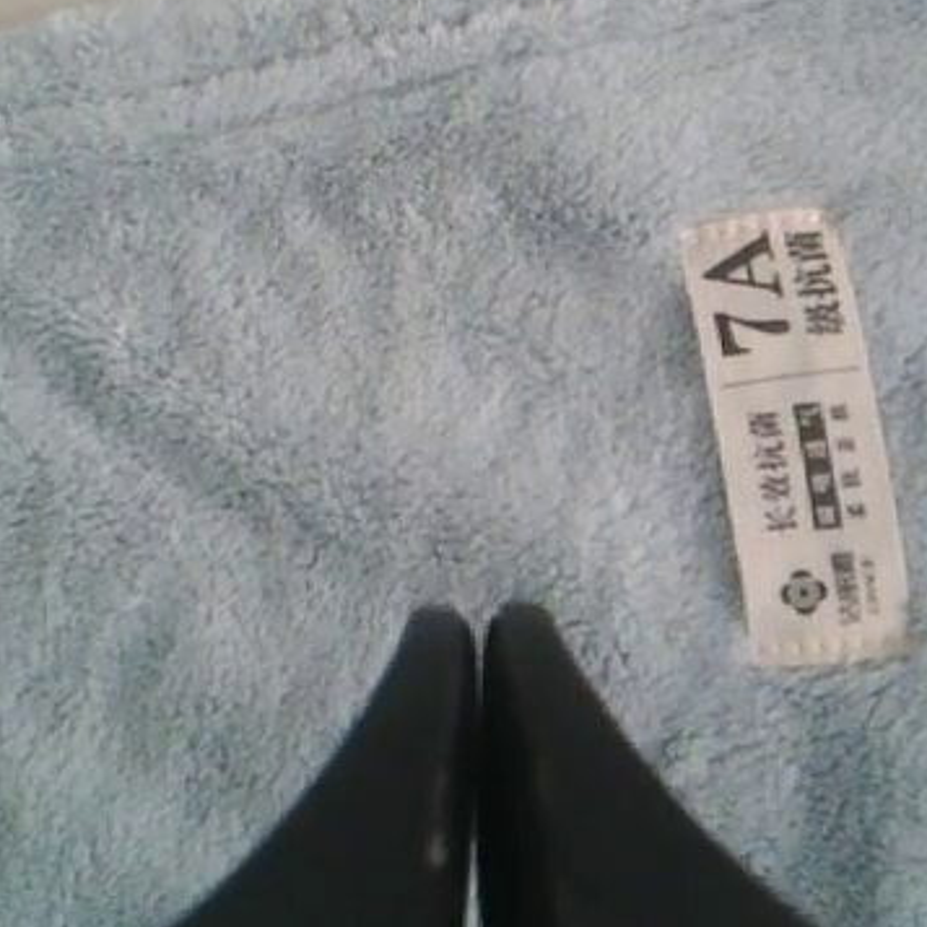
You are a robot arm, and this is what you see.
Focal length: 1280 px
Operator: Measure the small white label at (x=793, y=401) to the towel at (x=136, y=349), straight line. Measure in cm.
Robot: Roughly 9 centimeters
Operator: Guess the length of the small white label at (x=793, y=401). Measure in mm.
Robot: Roughly 59 millimeters
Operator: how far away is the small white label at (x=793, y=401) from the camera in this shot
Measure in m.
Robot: Roughly 0.17 meters
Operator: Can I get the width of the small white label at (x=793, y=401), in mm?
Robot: Roughly 20 millimeters
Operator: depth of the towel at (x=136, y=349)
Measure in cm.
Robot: Roughly 19 centimeters
